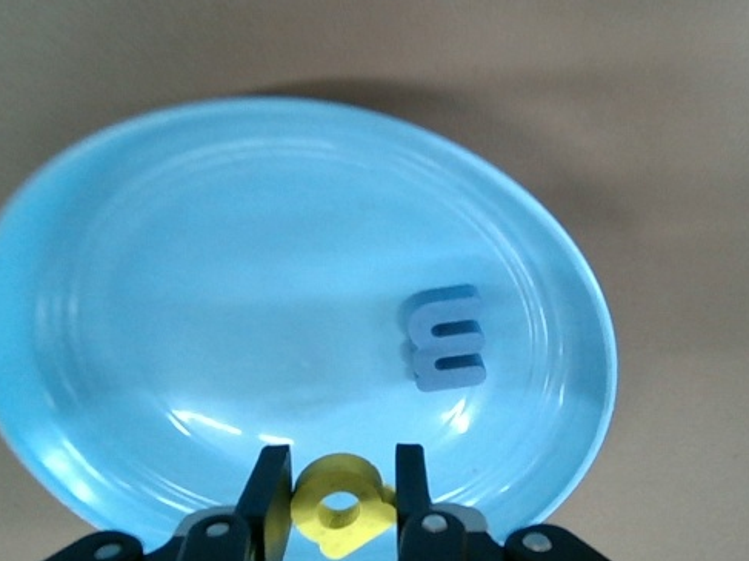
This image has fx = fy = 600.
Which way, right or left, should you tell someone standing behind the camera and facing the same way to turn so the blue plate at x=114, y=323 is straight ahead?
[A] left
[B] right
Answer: A
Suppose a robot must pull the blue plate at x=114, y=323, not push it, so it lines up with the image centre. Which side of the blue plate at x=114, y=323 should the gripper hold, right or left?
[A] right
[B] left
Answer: A
